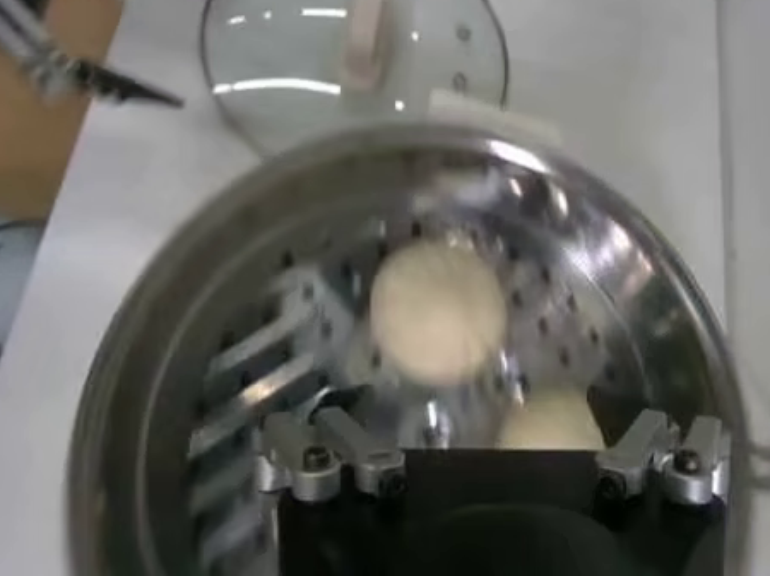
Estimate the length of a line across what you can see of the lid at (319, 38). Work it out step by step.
Actual size: about 27.2 cm
Edge pixels: (203, 63), (486, 3)
Apparent size = sqrt((486 - 203)^2 + (63 - 3)^2) = 289 px
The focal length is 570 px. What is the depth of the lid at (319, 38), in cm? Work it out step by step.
Depth = focal length * actual size / apparent size = 570 * 27.2 / 289 = 53.6 cm
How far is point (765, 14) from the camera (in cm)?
56.9
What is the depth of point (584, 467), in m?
0.160
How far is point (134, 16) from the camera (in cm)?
48.8
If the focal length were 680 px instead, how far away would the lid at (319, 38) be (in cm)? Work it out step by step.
Depth = focal length * actual size / apparent size = 680 * 27.2 / 289 = 64.0 cm
